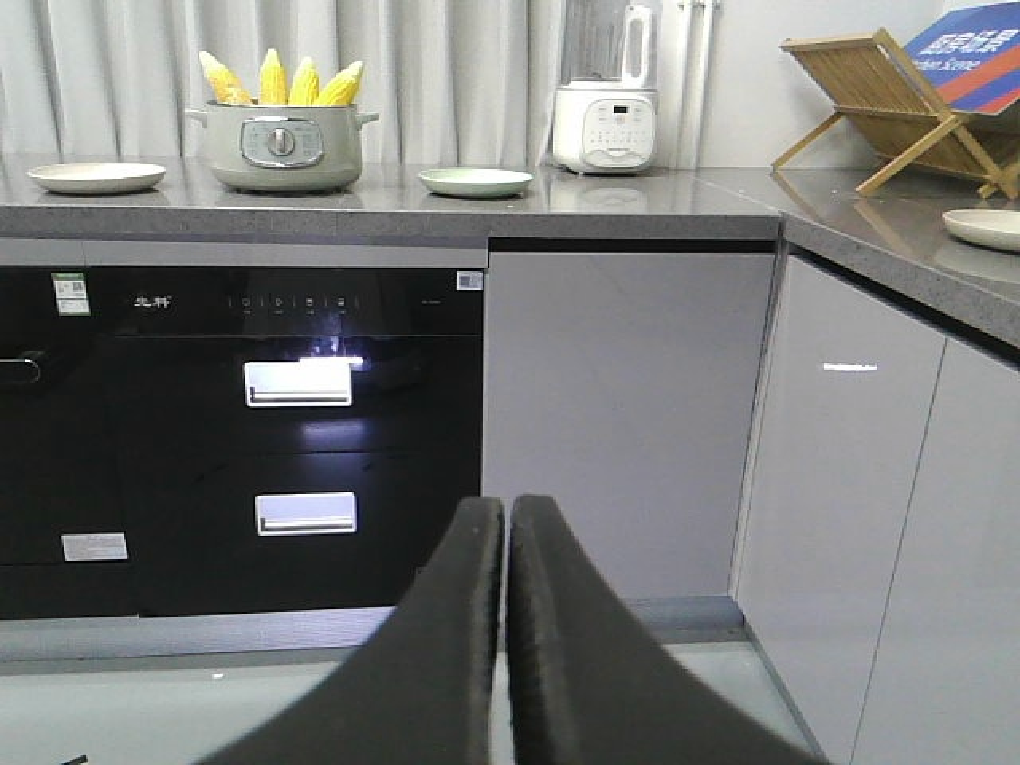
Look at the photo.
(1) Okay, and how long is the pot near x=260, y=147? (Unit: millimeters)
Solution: Looks like 235 mm.
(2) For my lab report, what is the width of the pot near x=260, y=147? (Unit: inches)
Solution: 4.8 in wide.
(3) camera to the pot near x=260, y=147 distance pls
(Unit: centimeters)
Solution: Close to 119.5 cm.
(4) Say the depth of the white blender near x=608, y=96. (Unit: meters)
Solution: Roughly 1.544 m from the viewpoint.
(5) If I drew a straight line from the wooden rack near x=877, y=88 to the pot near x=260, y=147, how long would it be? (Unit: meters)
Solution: Roughly 1.101 m in a straight line.
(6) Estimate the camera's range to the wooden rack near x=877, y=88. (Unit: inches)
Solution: Roughly 57.7 in.
